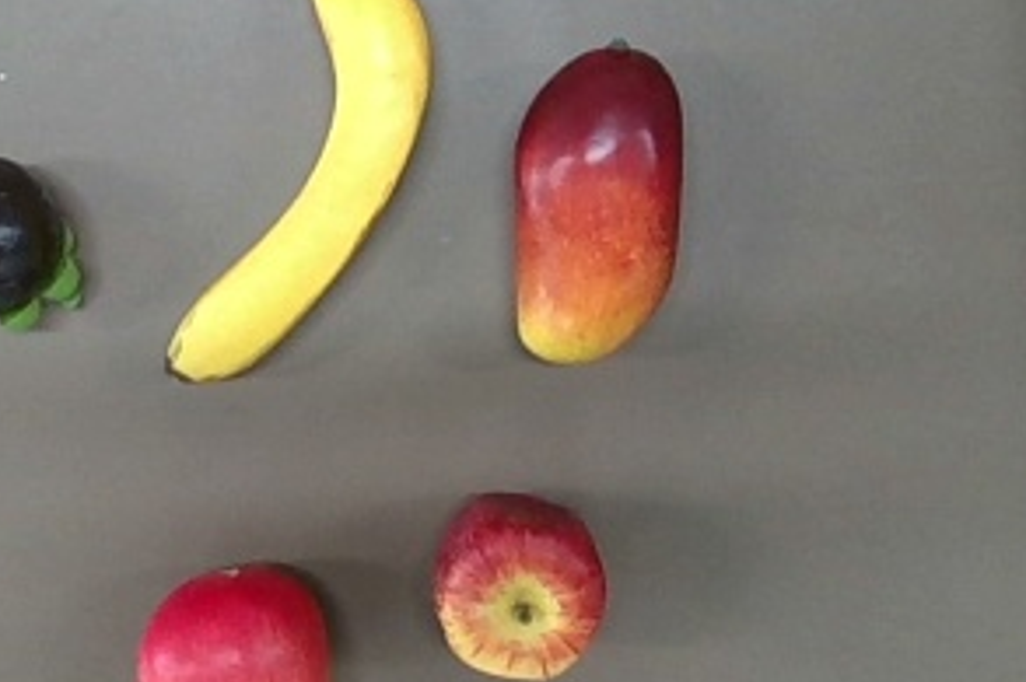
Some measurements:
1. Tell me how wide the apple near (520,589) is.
About 2.5in.
